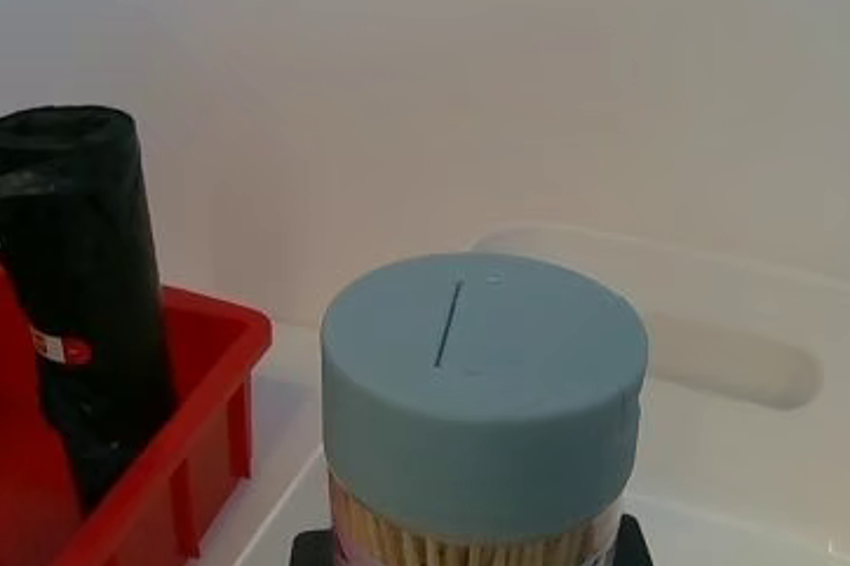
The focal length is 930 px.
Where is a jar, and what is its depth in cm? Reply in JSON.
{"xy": [482, 374], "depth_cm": 11.5}
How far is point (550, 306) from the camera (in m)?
0.131
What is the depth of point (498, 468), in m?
0.110
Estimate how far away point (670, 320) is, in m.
0.357
